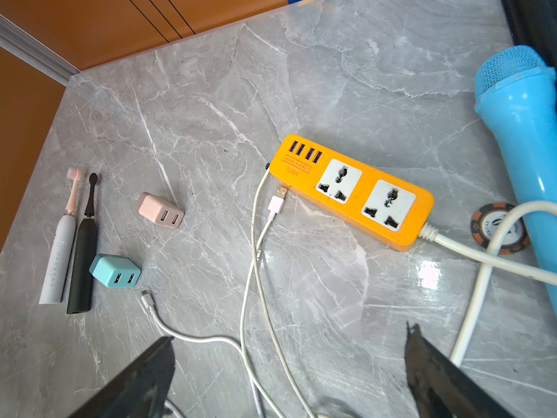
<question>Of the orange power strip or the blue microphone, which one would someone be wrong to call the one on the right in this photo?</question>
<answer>the orange power strip</answer>
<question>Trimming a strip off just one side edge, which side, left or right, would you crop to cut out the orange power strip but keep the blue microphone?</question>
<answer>left</answer>
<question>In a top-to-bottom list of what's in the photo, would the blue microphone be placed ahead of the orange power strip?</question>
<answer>yes</answer>
